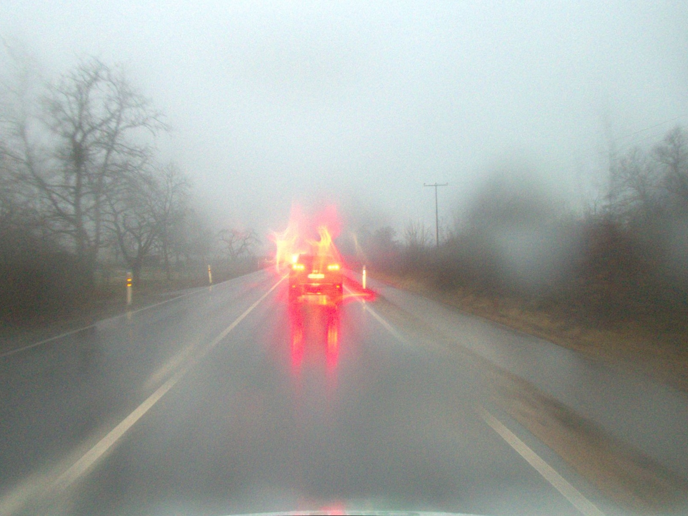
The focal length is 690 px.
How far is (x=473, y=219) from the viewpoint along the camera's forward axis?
3087 centimetres

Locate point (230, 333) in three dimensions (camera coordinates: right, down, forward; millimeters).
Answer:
(-2310, 1450, 14073)

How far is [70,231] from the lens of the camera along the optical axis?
85.9 feet

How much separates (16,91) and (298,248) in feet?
43.3

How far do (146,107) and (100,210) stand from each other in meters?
4.56

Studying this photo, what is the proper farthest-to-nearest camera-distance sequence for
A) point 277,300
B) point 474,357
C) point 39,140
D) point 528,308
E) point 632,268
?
point 39,140 > point 277,300 > point 528,308 > point 632,268 > point 474,357

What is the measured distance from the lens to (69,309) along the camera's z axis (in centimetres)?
2534

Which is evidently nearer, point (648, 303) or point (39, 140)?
point (648, 303)

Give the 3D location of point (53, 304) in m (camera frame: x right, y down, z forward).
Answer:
(-10.45, 1.61, 24.82)

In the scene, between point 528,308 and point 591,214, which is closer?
point 591,214

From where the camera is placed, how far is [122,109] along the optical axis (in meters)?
26.5

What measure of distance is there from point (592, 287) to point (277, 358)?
9.99 metres

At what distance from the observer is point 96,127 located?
997 inches

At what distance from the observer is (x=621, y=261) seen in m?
15.8

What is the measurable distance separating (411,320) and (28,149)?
49.7ft

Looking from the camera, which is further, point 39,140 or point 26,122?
point 26,122

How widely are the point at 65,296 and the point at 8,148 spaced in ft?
28.7

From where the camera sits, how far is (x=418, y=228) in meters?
44.7

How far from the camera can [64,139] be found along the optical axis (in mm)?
27569

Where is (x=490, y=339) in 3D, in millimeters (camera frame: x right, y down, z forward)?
(2953, 1560, 14112)

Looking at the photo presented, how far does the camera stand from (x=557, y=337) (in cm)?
1469

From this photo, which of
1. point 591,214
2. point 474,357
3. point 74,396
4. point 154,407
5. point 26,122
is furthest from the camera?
point 26,122

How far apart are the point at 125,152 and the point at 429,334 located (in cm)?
2082
